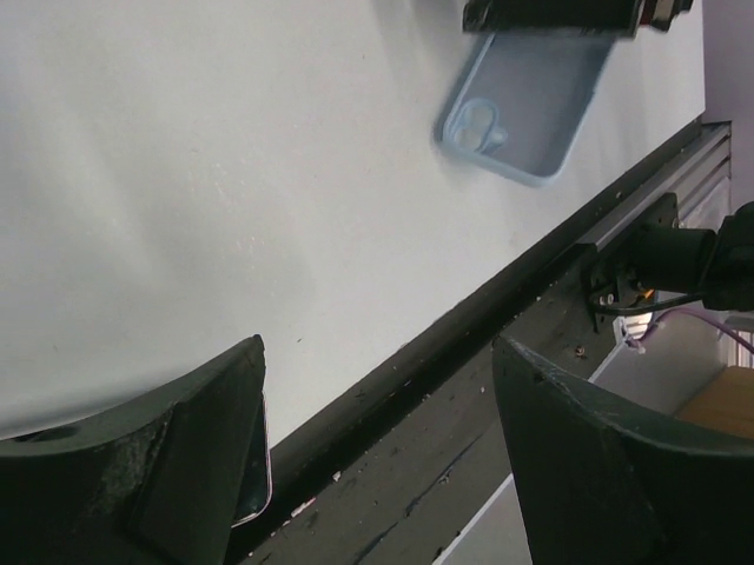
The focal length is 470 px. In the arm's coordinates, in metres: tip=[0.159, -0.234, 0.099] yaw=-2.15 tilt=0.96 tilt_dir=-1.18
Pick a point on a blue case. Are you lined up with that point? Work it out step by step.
Blue case: pixel (514, 120)
Where the gripper would land if it went straight down: (252, 296)
Gap right in the image ≈ 0.170 m
Gap up in the image ≈ 0.097 m
Image right, in the arm's axes = (cos(yaw), sin(yaw)) = (cos(-2.15), sin(-2.15)) = (-0.547, -0.837)
Image up, in the arm's axes = (-sin(yaw), cos(yaw)) = (0.837, -0.547)
Move = gap right × image right + gap up × image up = 0.170 × (-0.547, -0.837) + 0.097 × (0.837, -0.547) = (-0.012, -0.195) m
New position = tip + move = (0.159, -0.234) + (-0.012, -0.195) = (0.147, -0.429) m
Length of the move = √((-0.012)² + (-0.195)²) = 0.195 m
Lined up (within 0.02 m)? 0.195 ≥ 0.02, so no
